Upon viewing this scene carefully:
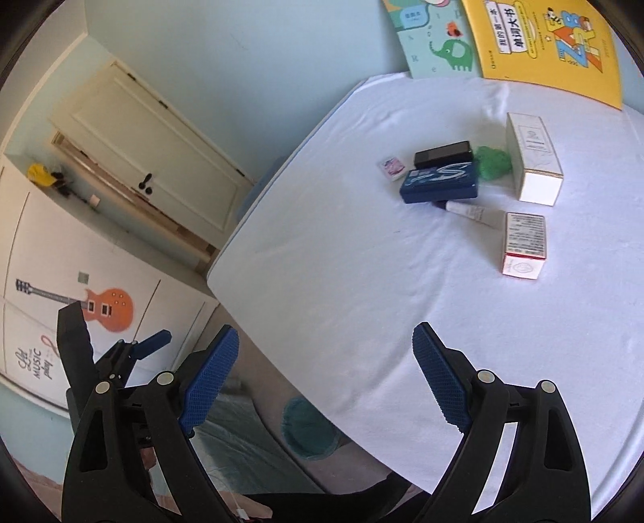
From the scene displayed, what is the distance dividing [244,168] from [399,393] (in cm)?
188.0

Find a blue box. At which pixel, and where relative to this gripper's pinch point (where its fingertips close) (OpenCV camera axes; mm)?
[439, 183], offset (122, -120, 103)

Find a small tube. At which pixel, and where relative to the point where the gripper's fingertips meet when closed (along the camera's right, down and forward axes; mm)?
(469, 211), offset (154, -90, 97)

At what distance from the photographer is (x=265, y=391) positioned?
1.094m

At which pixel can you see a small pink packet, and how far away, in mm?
[391,167], 326 mm

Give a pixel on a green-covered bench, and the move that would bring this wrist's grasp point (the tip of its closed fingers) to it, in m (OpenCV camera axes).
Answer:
(238, 439), offset (-0.353, 0.693, 0.649)

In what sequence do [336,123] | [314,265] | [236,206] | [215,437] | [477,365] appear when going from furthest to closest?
1. [236,206]
2. [215,437]
3. [336,123]
4. [314,265]
5. [477,365]

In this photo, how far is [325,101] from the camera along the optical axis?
71.7 centimetres

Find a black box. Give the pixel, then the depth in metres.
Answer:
(443, 154), 0.246 metres

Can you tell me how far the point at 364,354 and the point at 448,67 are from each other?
56.5 centimetres

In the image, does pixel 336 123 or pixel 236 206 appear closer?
pixel 336 123

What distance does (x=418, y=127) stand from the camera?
33.8 cm

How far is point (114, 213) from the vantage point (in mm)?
1295

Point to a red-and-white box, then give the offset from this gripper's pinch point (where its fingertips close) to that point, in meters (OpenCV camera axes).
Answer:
(523, 246), offset (0.159, -0.049, 0.020)

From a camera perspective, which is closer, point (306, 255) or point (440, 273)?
point (440, 273)

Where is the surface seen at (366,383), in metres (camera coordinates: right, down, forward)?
(0.042, 0.116, 0.214)

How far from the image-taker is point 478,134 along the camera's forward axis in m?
0.269

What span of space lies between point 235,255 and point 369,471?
0.914m

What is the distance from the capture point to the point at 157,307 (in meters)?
1.371

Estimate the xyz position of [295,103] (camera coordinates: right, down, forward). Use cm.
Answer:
(-10.5, -60.0, 78.9)

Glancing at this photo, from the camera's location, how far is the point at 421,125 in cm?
33.7

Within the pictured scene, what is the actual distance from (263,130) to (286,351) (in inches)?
44.85

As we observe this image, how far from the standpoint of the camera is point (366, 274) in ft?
0.893
